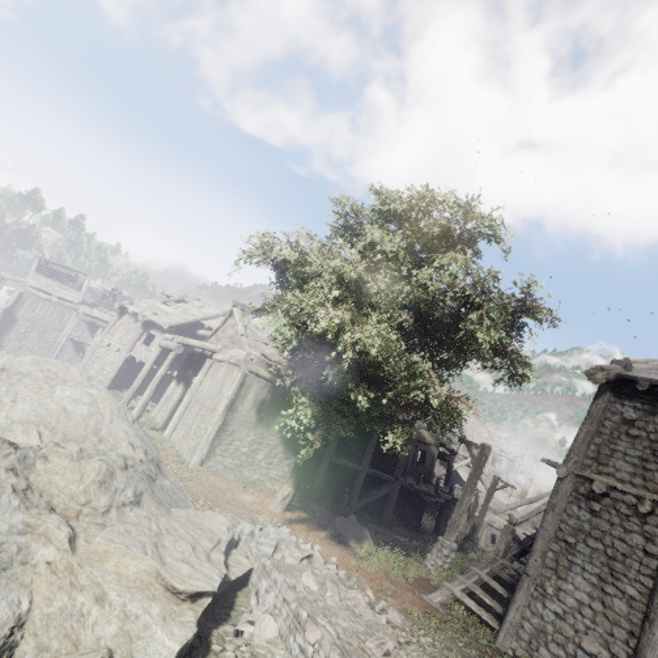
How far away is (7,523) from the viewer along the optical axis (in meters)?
7.74

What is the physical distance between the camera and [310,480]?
22.5 metres

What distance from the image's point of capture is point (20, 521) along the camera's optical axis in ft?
26.1

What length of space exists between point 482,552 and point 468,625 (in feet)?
65.1

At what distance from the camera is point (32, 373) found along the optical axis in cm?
1859

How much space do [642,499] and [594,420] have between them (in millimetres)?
2289

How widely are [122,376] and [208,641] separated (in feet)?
90.9

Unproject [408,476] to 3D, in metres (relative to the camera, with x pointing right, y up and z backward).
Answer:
(4.79, -8.72, -24.83)

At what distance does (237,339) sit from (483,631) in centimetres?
1684

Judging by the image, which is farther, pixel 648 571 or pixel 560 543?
pixel 560 543

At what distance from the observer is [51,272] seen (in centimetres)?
4756

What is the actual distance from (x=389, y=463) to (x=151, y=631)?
66.9 ft

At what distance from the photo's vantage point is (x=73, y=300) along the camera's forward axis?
44.1 meters

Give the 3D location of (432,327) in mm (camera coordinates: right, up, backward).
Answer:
(3617, 65, -14344)

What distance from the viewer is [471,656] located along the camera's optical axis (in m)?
9.49

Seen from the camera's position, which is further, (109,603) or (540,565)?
(540,565)

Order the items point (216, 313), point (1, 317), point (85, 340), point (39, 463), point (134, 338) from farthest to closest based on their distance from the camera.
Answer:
point (85, 340)
point (1, 317)
point (216, 313)
point (134, 338)
point (39, 463)

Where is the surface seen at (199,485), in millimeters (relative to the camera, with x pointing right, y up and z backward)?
(-4963, -6050, -16706)

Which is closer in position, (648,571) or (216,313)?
(648,571)

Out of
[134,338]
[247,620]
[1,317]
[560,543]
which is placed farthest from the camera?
[1,317]

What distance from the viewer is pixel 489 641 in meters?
10.4

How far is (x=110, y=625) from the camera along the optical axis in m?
6.45

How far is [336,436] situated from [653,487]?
13389 millimetres
